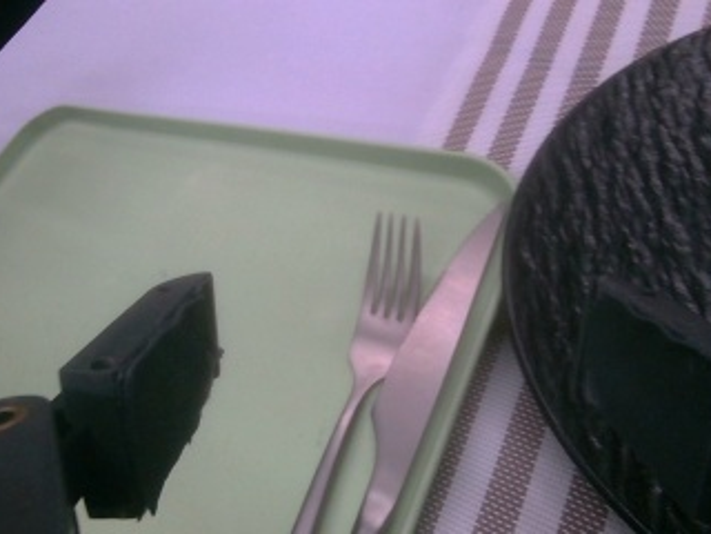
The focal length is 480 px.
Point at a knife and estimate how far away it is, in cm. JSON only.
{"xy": [414, 381], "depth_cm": 17.2}
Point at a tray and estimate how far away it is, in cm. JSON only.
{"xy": [118, 203], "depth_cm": 29.1}
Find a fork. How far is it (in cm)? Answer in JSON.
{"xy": [394, 279], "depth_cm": 19.9}
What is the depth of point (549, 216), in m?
0.172
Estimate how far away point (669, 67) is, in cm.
18.3
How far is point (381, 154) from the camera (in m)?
0.225
